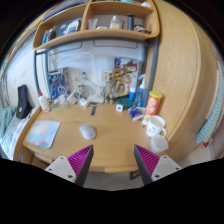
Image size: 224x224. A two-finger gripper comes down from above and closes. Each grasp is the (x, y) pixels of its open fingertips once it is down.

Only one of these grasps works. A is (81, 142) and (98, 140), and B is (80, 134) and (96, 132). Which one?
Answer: B

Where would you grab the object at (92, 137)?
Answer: [[80, 135], [94, 128]]

